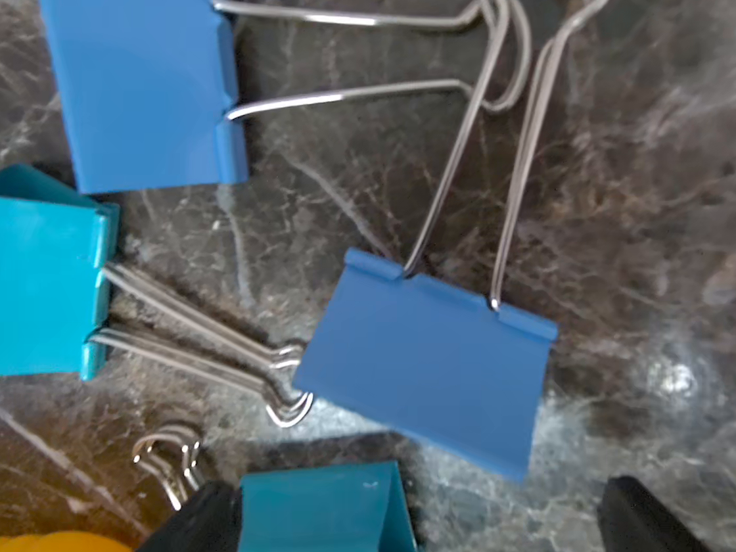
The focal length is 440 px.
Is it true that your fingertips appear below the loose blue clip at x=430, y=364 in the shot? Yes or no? Yes.
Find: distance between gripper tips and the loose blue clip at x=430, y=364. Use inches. Approximately 1.1in.
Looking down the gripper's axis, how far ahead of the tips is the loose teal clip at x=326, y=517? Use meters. Approximately 0.013m.
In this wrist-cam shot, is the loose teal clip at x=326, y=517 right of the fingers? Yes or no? No.
